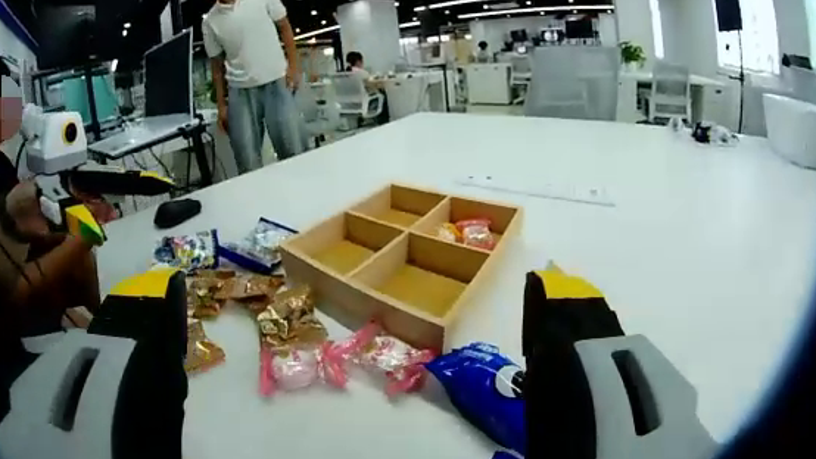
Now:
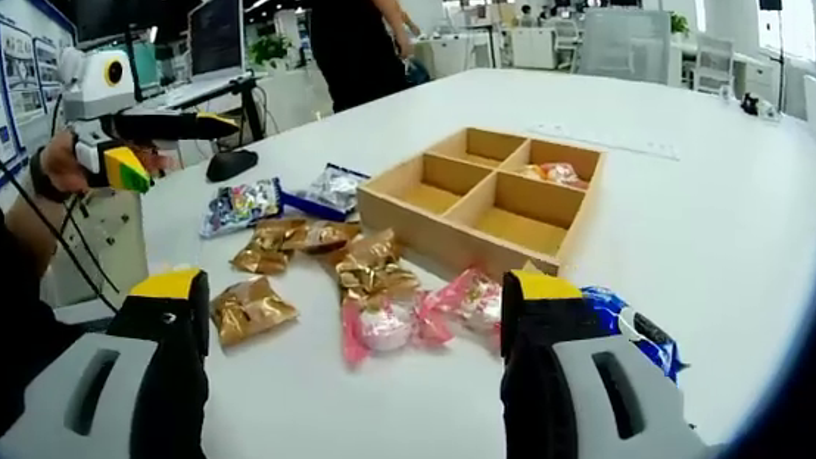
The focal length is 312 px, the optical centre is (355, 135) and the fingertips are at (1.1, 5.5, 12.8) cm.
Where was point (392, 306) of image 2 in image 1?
[299, 353]
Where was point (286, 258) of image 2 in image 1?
[218, 305]
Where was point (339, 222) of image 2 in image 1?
[264, 276]
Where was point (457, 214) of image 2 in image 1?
[364, 273]
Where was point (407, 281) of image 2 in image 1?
[316, 331]
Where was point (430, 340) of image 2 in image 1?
[330, 383]
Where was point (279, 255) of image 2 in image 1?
[212, 302]
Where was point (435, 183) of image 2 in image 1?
[356, 239]
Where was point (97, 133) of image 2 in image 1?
[58, 189]
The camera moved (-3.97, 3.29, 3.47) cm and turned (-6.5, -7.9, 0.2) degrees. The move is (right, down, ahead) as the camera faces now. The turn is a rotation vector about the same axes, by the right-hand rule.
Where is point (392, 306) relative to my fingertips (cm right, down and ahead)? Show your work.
Same point in image 1: (299, 353)
Lens distortion: too large to triangulate
Depth ≈ 18.7 cm
Right of the camera ≈ 2.5 cm
Down from the camera ≈ 11.6 cm
From the fingertips = (right, down, depth) − fingertips = (2.5, 11.6, 18.7) − (1.1, 5.5, 12.8) = (1.4, 6.1, 5.9) cm
Between the fingers? no
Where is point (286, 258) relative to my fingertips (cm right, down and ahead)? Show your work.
Same point in image 1: (218, 305)
Lens distortion: too large to triangulate
Depth ≈ 27.2 cm
Right of the camera ≈ -6.5 cm
Down from the camera ≈ 11.6 cm
From the fingertips = (right, down, depth) − fingertips = (-6.5, 11.6, 27.2) − (1.1, 5.5, 12.8) = (-7.6, 6.1, 14.4) cm
Between the fingers? no
